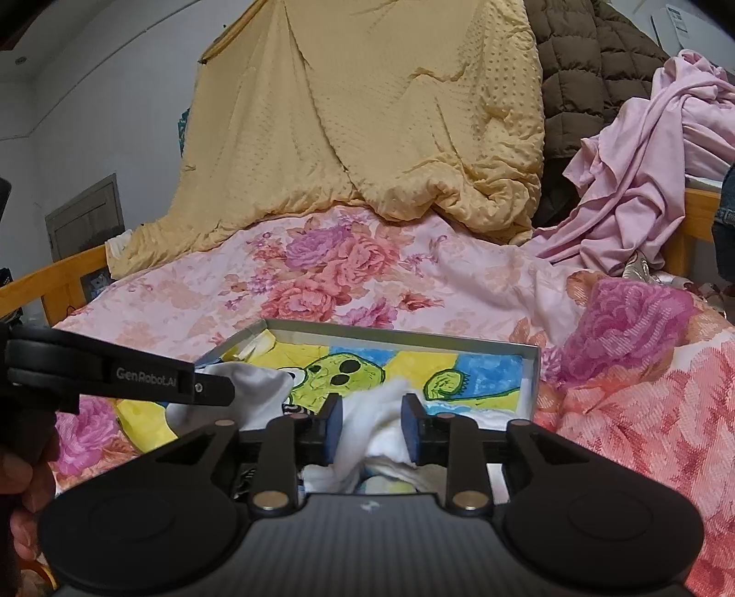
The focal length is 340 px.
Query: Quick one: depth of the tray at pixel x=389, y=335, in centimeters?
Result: approx. 36.4 centimeters
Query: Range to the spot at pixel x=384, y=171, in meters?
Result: approx. 0.657 meters
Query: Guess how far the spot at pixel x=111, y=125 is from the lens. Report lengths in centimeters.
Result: approx. 110.9 centimeters
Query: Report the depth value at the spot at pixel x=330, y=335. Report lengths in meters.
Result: approx. 0.404 meters
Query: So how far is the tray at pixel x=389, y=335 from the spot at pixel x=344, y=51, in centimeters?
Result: approx. 94.7 centimeters
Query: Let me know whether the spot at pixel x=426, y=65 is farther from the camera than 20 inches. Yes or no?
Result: yes
